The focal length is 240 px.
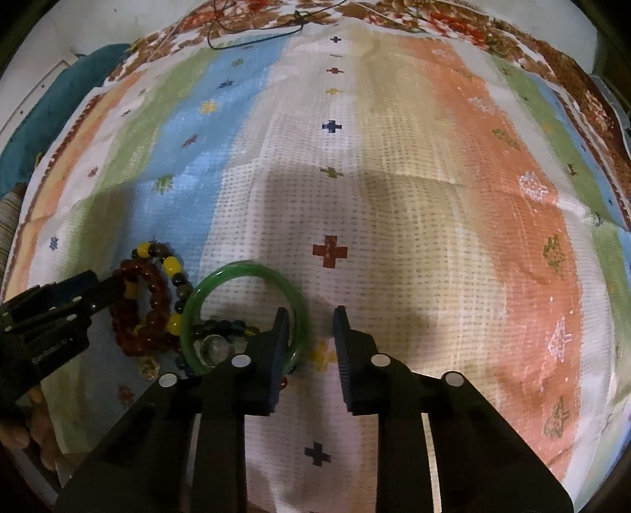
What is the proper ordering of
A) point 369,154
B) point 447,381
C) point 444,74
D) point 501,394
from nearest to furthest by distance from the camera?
point 447,381 < point 501,394 < point 369,154 < point 444,74

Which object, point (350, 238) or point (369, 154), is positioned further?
point (369, 154)

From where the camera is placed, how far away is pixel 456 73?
0.732 feet

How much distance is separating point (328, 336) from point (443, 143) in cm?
17.5

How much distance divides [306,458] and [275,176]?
177 mm

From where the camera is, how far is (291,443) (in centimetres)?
10.1

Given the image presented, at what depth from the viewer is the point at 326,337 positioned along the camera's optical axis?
4.75 inches

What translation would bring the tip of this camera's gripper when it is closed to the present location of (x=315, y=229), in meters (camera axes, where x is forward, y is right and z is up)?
(0.014, -0.001, 0.053)

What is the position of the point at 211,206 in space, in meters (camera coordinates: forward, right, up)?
(0.159, -0.073, 0.036)

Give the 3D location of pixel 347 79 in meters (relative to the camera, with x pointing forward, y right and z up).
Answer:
(0.209, 0.035, 0.193)

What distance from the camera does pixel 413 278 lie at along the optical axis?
0.13m

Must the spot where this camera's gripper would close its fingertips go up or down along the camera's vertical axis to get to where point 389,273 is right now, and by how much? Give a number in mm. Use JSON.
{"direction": "up", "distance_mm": 28}

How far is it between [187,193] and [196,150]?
0.164 ft

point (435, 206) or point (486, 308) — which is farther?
point (435, 206)

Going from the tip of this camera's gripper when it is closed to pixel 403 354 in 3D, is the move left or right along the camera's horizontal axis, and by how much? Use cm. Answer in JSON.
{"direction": "right", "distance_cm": 4.6}

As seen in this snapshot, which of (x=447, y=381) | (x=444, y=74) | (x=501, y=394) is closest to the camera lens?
(x=447, y=381)

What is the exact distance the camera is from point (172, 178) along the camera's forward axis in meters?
0.17

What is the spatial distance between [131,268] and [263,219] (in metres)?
0.11

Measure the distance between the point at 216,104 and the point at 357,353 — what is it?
0.27 m

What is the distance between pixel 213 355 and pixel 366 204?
0.424 feet

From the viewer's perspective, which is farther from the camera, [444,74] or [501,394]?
[444,74]

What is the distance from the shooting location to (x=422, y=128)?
17.3cm

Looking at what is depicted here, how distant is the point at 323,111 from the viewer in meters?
0.19

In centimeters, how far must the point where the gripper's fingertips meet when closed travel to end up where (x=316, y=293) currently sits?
1.7

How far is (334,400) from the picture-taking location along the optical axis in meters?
0.11

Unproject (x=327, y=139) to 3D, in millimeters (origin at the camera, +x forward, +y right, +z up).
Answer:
(173, 10, 92)

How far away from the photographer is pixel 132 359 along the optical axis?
126 mm
